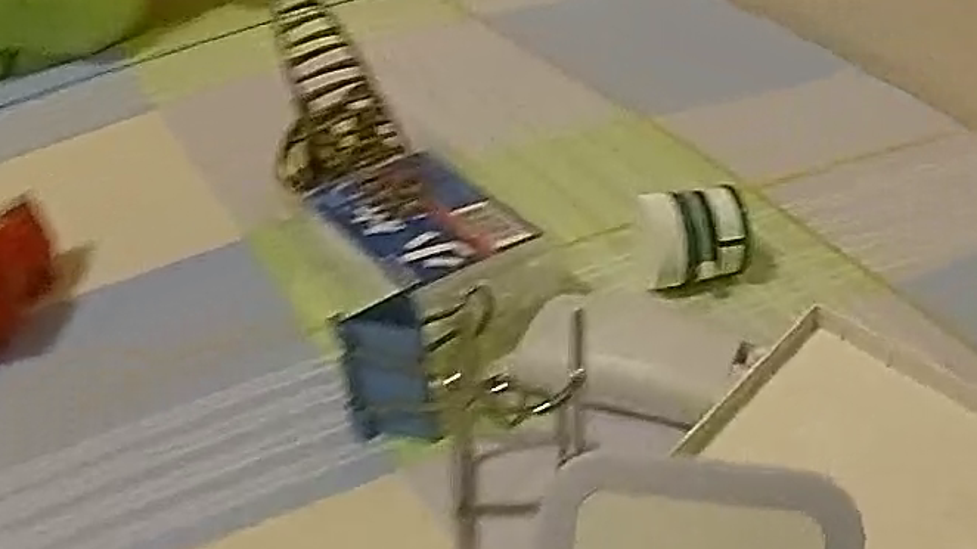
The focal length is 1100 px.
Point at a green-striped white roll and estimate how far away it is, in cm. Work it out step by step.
Location: (697, 239)
Edge pixels: (648, 246), (753, 232)
Apparent size = sqrt((753 - 648)**2 + (246 - 232)**2) = 106 px
Actual size ~ 3.5 cm
Distance from the camera = focal length * actual size / apparent size = 1100 * 3.5 / 106 = 36.3 cm
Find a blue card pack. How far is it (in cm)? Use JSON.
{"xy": [424, 219], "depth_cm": 33.7}
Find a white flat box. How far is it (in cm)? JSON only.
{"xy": [889, 477], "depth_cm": 28.1}
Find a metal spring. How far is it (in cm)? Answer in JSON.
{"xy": [328, 86], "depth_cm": 34.7}
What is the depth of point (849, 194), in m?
0.409
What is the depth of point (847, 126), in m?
0.449
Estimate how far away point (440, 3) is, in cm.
55.6
